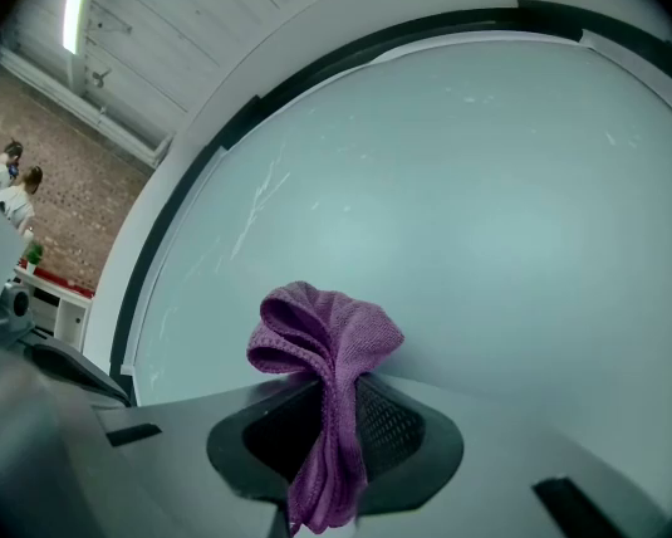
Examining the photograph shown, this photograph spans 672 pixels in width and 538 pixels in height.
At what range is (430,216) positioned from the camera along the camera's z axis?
0.143 metres

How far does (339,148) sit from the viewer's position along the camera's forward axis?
0.258 metres

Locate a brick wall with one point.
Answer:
(77,177)

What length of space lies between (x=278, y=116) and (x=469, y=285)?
34.00 inches

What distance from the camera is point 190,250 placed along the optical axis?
1.554 feet

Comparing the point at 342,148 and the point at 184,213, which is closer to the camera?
the point at 342,148

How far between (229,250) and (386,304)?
0.949ft

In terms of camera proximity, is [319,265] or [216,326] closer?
[319,265]

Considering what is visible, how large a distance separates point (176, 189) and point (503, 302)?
120.4 cm

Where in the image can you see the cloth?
(320,336)

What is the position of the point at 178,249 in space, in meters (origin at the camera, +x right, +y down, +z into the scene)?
(-0.584, -0.081, 0.593)

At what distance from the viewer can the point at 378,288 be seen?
14.2 centimetres

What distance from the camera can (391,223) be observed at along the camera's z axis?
0.160m

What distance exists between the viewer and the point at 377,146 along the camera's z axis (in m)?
0.216

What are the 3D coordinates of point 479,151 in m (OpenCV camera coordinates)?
(0.136, -0.115, 0.141)

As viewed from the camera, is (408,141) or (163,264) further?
(163,264)

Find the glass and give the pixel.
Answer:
[505,215]

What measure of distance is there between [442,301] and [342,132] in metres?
0.302

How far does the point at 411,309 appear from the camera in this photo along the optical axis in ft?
0.404

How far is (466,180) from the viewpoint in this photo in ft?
0.453
